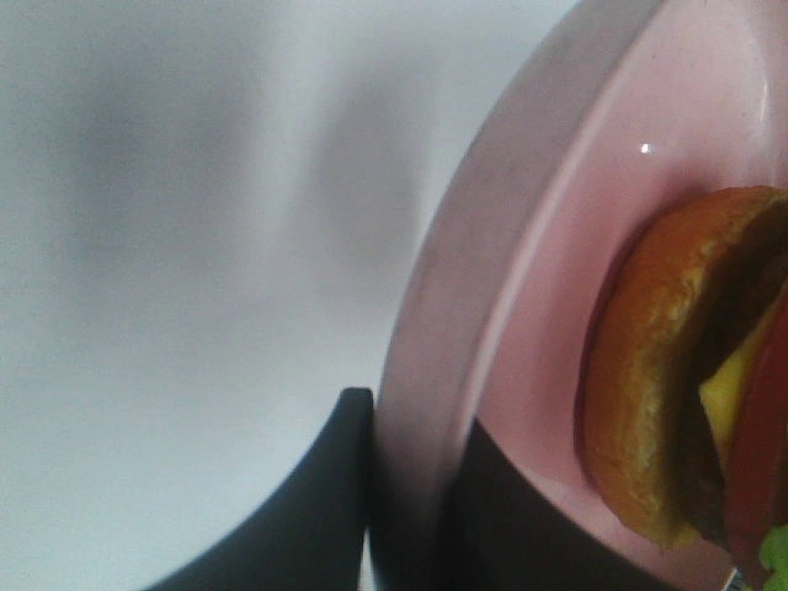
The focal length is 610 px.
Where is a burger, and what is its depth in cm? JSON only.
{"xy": [685, 415], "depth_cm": 13.9}
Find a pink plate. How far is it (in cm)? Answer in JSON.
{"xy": [649, 101], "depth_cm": 13.2}
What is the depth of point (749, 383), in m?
0.12
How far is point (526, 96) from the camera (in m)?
0.08
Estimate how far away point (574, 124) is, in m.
0.07
